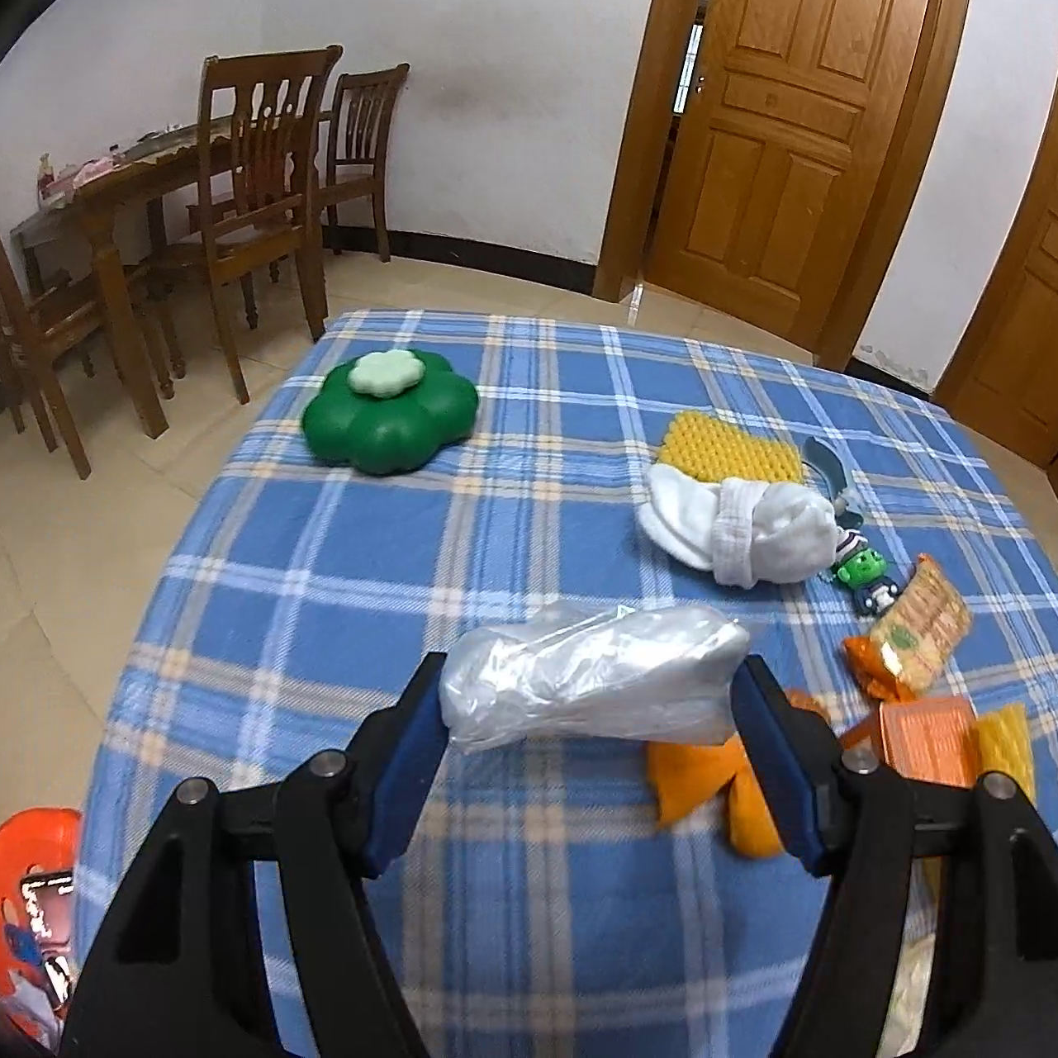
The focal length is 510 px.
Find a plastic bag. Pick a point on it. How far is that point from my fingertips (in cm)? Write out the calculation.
Where the fingertips would meet: at (599, 662), depth ≈ 13.1 cm
Plastic bag: at (645, 676), depth ≈ 10.8 cm
Ahead = object depth − fingertip depth = 10.8 − 13.1 = -2.3 cm
Right of the fingertips ≈ 1.0 cm
Down from the fingertips ≈ -0.3 cm
Straight-line distance = √(ahead² + right² + down²) = √((-2.3)² + 1.0² + (-0.3)²) = 2.5 cm
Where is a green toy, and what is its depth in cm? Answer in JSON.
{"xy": [379, 437], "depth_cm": 22.1}
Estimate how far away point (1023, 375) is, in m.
1.511
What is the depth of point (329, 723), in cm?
15.1
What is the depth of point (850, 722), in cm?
18.3
